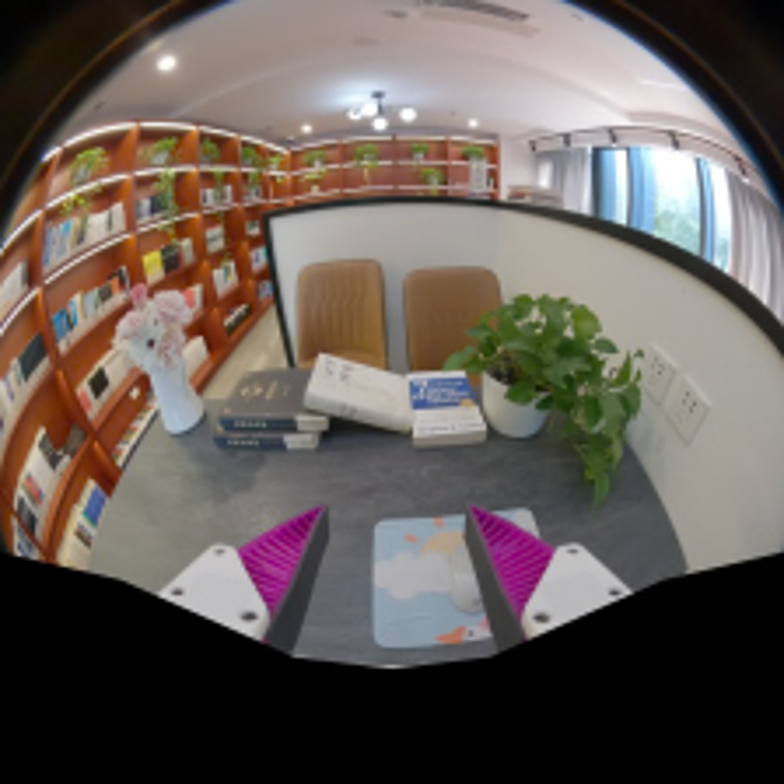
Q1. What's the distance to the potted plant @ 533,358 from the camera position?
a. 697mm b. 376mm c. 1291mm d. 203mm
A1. b. 376mm

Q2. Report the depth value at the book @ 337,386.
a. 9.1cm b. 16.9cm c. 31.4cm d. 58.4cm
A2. d. 58.4cm

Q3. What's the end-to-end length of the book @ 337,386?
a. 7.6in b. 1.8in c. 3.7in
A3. a. 7.6in

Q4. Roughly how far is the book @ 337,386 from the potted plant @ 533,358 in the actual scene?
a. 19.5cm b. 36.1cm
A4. b. 36.1cm

